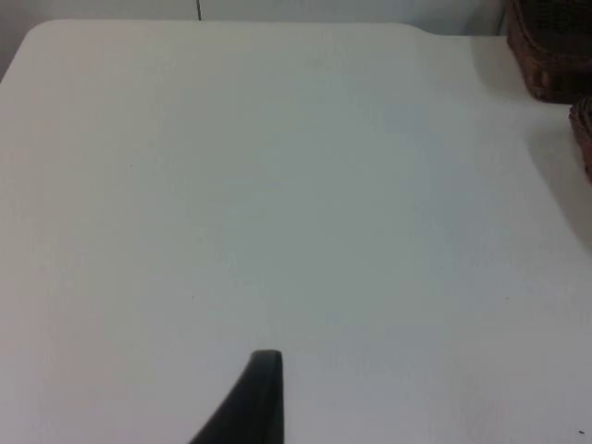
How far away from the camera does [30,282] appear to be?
46.9cm

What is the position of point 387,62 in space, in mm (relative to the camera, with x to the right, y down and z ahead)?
(107, -208, 696)

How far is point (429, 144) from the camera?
1.960 ft

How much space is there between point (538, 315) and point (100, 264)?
365mm

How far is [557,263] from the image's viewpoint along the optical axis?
0.499 m

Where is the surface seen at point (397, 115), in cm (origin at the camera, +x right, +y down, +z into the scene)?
(10.8, -13.0, 62.9)

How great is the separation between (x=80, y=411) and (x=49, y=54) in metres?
0.469

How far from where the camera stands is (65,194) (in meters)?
0.535

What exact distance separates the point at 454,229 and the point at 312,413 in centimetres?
22.1

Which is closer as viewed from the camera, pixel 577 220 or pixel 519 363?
pixel 519 363

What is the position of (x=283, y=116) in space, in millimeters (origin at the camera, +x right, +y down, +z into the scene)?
(-18, -128, 624)

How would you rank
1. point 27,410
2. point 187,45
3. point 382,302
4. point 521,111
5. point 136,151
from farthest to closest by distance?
point 187,45 > point 521,111 > point 136,151 > point 382,302 > point 27,410

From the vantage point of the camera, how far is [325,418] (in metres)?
0.401

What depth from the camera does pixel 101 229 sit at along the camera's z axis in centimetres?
50.8

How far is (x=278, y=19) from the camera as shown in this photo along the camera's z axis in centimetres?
74.7

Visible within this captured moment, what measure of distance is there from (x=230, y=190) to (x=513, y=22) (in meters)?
0.376

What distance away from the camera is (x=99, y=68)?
670mm

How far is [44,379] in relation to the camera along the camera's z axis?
1.355ft

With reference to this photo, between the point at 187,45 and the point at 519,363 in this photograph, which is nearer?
the point at 519,363

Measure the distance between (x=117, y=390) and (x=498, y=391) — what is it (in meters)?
0.275

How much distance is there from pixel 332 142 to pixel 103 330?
11.65 inches

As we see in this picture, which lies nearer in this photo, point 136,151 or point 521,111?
point 136,151

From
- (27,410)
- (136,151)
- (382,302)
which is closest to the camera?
(27,410)
